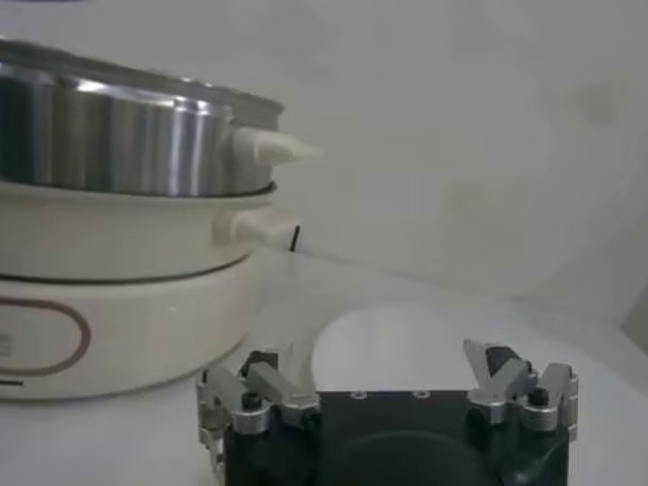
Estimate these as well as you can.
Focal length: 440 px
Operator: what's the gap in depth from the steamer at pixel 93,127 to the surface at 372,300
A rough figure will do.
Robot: 32 cm.
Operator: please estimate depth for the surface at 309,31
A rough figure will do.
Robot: The surface at 309,31 sits about 67 cm away.
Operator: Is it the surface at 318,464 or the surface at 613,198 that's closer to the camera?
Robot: The surface at 318,464 is closest.
